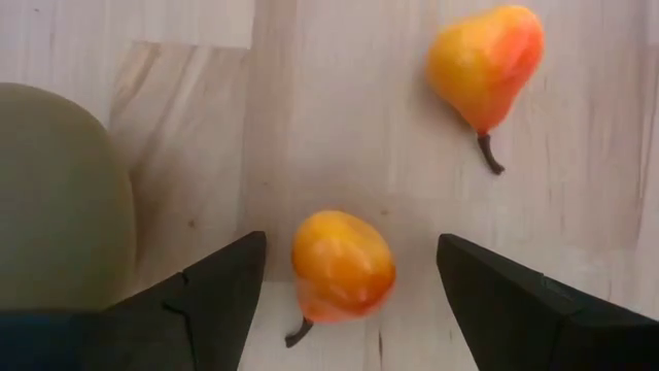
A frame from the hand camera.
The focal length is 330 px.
**How big is the sideways gap from the hand to the small orange-red pear at pixel (343, 265), and which way?**
left by 0.006 m

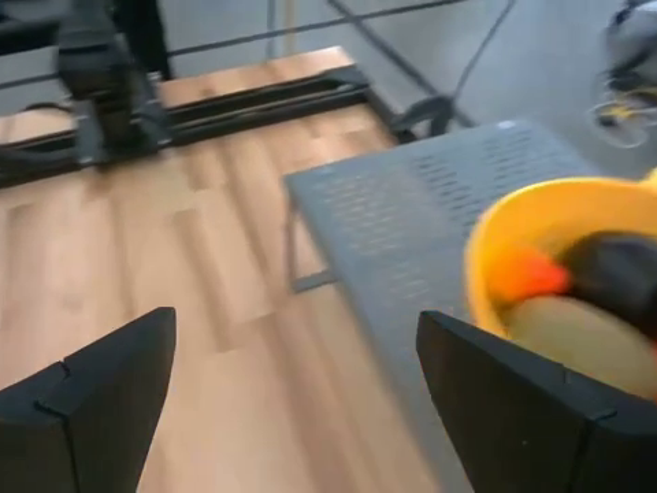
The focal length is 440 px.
**How big is the sideways gap from the hand to the dark ball at pixel (626, 267), and which way?**
right by 0.163 m

